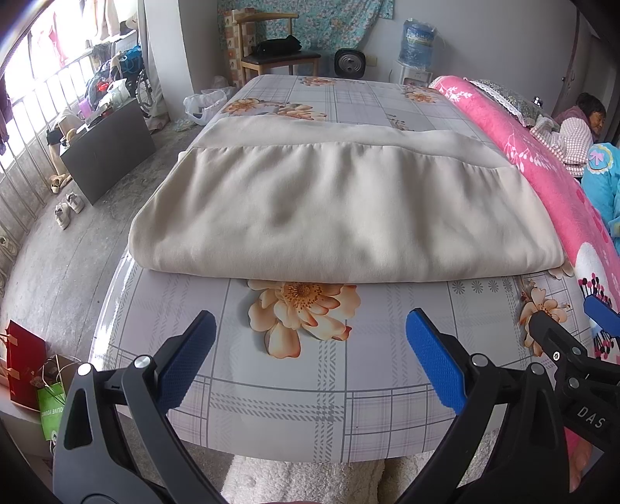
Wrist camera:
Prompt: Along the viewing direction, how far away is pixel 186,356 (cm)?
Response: 7.4 centimetres

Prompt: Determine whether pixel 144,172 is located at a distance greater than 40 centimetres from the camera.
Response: yes

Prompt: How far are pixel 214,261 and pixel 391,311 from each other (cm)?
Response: 15.0 centimetres

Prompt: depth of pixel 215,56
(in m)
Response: 1.259 metres

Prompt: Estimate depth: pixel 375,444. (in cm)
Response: 12.0 centimetres

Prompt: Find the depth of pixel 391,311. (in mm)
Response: 184 millimetres

